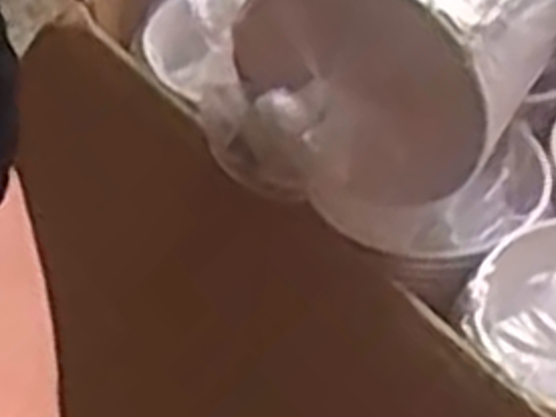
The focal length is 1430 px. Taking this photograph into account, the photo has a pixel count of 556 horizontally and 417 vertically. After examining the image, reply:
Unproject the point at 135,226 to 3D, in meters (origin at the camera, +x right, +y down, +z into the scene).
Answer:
(-0.091, 0.011, 0.927)

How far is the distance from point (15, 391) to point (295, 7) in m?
0.450

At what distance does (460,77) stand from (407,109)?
0.119 ft

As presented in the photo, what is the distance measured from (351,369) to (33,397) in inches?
18.24

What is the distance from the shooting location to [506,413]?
0.777m

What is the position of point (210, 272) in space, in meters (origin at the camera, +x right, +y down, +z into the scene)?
(-0.042, 0.040, 0.901)

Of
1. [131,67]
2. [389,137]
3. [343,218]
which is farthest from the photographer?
[131,67]

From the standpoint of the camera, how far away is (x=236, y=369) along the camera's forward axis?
0.877 m

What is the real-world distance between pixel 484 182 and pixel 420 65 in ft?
0.517

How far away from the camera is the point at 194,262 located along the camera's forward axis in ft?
2.966

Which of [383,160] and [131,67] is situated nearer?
[383,160]

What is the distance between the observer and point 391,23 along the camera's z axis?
0.769m

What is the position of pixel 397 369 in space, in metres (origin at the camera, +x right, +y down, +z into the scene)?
(0.069, 0.093, 0.824)

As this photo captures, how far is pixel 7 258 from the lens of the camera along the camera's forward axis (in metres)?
0.429

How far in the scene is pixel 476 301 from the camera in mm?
818

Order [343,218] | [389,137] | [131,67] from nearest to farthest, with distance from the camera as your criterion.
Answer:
[389,137]
[343,218]
[131,67]

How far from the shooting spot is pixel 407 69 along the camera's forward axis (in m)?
0.767

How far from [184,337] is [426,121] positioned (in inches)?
9.07

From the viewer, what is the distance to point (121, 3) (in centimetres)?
103.6

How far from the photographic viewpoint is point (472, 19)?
77.7 centimetres

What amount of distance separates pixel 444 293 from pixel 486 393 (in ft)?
0.225
